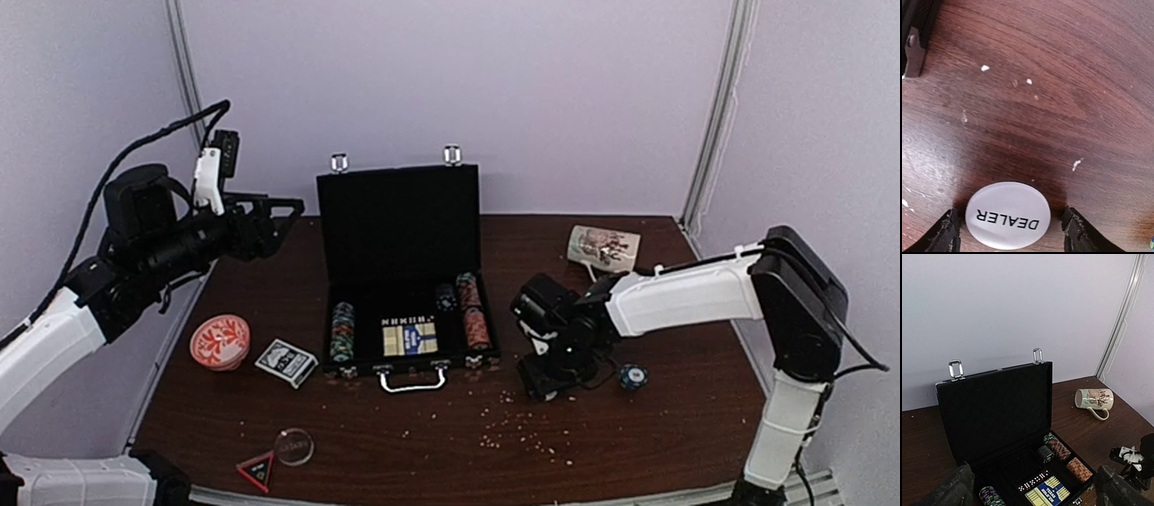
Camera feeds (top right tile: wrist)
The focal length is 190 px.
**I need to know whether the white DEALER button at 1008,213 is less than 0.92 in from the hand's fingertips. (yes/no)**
Yes.

